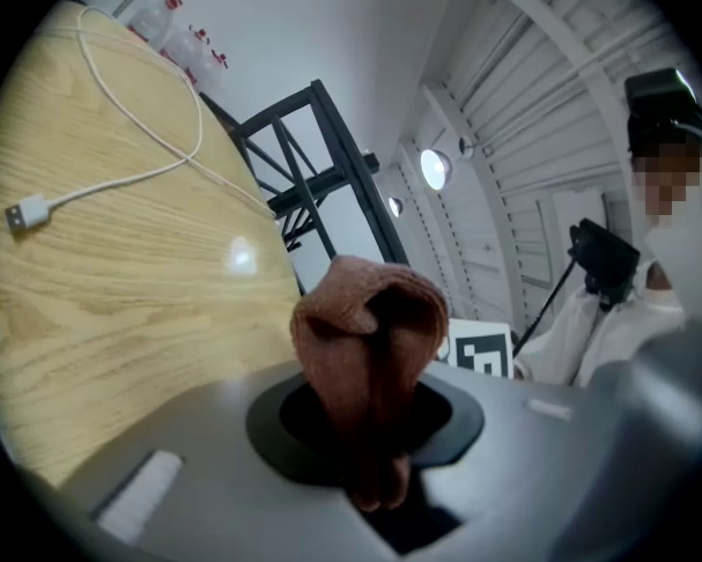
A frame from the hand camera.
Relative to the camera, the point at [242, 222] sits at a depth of 0.224 m.
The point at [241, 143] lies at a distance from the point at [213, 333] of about 0.777 m.
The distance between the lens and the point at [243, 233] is 0.220 m.
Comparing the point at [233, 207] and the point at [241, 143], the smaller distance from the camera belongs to the point at [233, 207].
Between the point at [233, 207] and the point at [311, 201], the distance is 0.387 m.
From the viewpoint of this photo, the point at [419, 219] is 3.910 m away.
